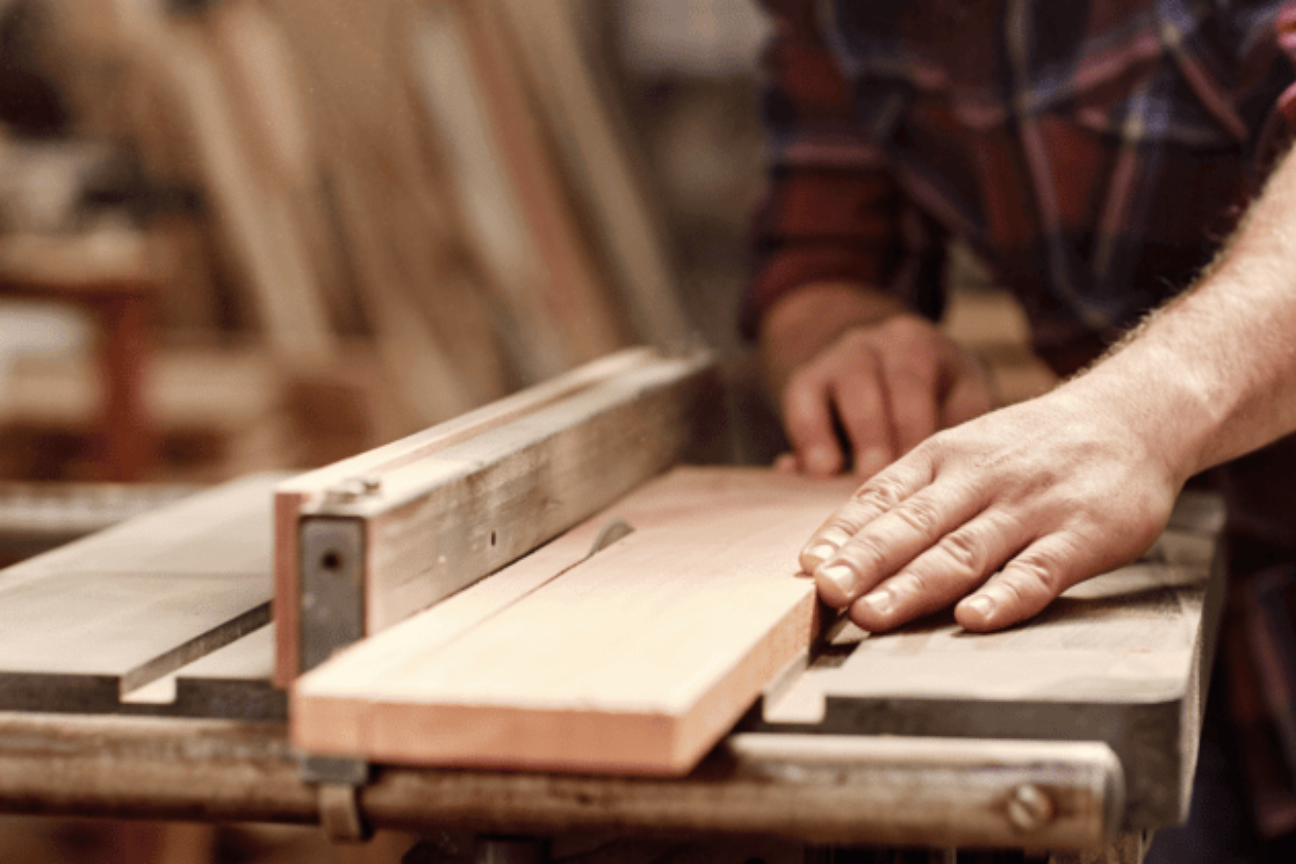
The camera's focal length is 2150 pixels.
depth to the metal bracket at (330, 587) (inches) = 38.4
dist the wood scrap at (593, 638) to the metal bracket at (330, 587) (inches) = 4.8
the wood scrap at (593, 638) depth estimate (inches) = 38.0
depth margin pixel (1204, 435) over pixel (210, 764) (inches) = 6.1
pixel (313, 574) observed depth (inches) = 38.5
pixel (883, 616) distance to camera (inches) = 41.5
